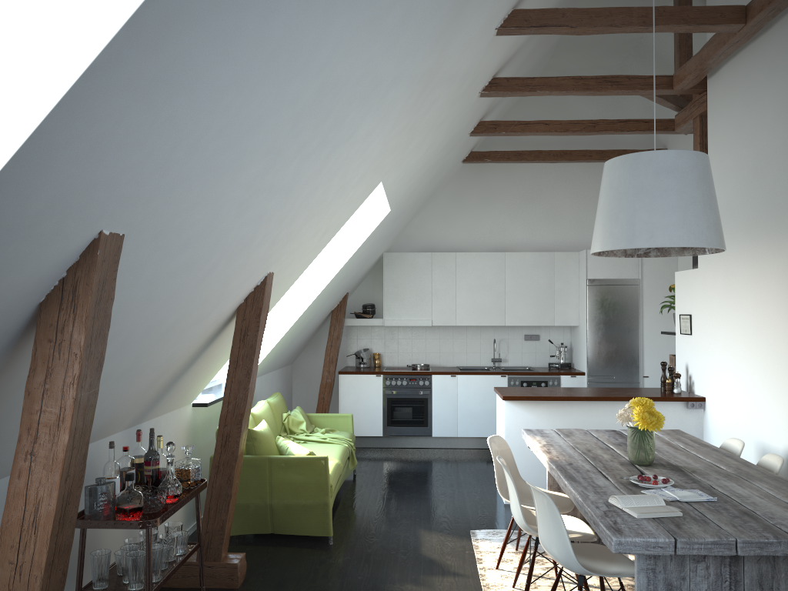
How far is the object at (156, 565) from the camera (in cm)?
311.3
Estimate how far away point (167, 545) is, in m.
3.324
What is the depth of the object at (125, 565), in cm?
310.4
